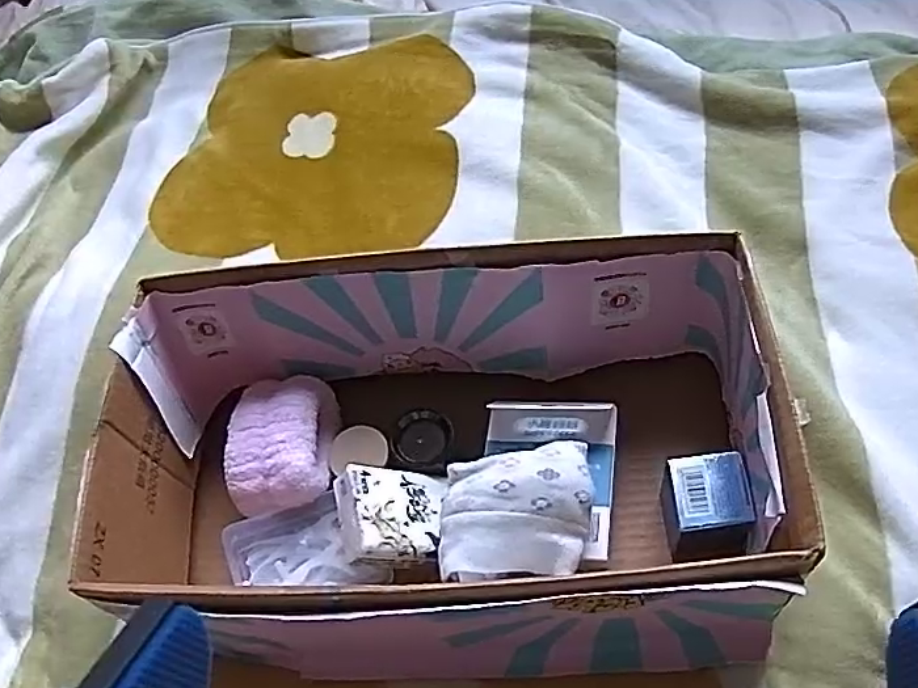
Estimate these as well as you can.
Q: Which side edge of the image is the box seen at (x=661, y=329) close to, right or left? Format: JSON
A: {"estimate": "right"}
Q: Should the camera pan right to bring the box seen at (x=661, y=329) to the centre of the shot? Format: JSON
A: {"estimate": "yes"}
